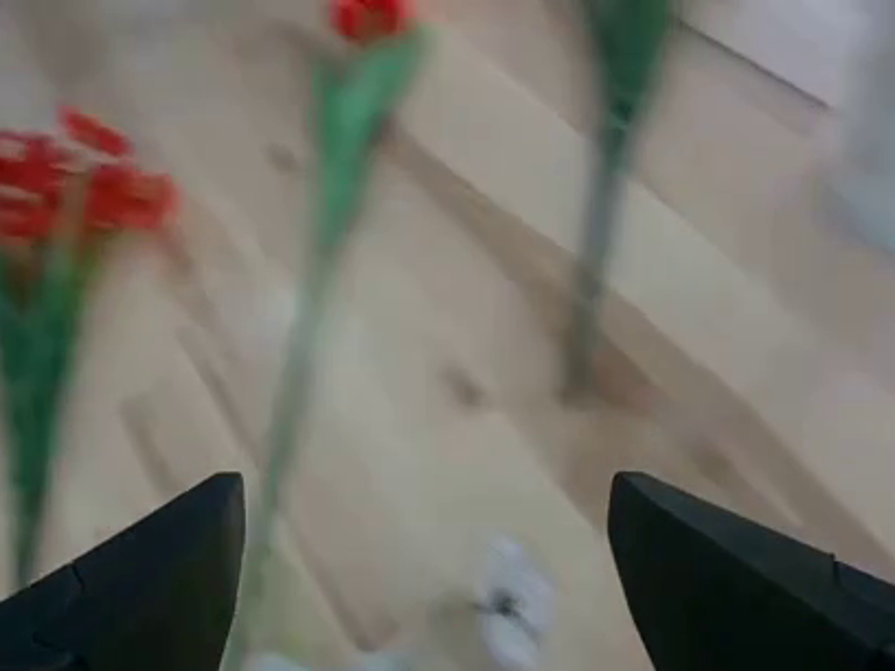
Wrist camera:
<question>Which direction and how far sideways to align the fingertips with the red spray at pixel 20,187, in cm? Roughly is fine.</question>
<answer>The lateral offset of the red spray at pixel 20,187 from the gripper fingertips is 18 cm to the left.</answer>
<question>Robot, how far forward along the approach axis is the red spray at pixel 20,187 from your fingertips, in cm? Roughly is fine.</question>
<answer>In the pointing direction, the distance still to close between the jaws and the red spray at pixel 20,187 is 26 cm.</answer>
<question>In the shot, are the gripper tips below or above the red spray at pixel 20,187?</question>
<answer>In the shot, the gripper tips are below the red spray at pixel 20,187.</answer>
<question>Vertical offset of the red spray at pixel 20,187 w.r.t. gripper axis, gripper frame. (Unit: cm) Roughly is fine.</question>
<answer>Measured in the wrist cam image, the red spray at pixel 20,187's vertical distance from the end effector's aim line is 3 cm up.</answer>
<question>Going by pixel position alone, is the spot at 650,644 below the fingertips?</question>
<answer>Yes.</answer>
